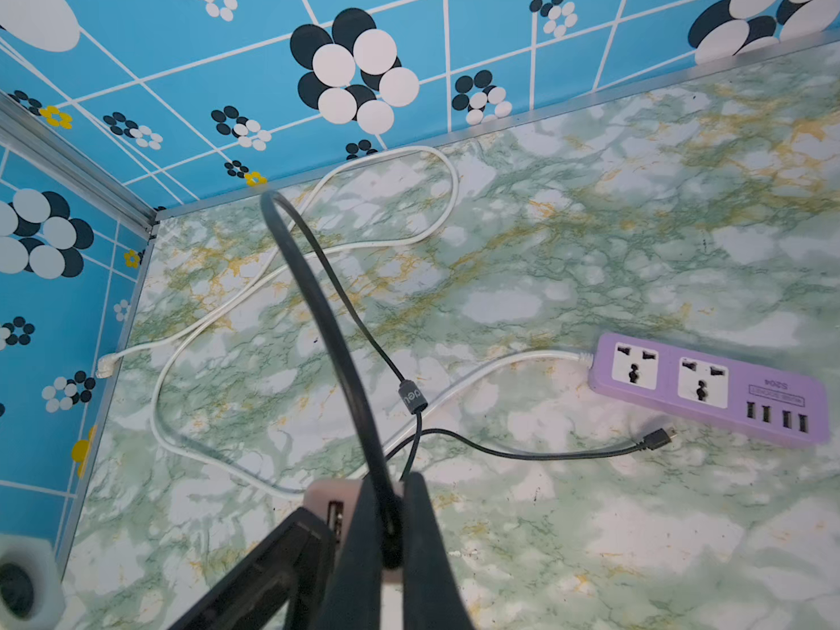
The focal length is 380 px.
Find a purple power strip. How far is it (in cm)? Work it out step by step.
Pixel: (769, 403)
Endpoints: (705, 422), (720, 357)
Size in the image = √((720 - 705)² + (422 - 357)²) = 67 px
Real size ≈ 5.3 cm
Depth = focal length · real size / size in the image = 380 · 5.3 / 67 = 30.1 cm
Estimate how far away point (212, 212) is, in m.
0.643
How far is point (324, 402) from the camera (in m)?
0.443
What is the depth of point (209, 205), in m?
0.662
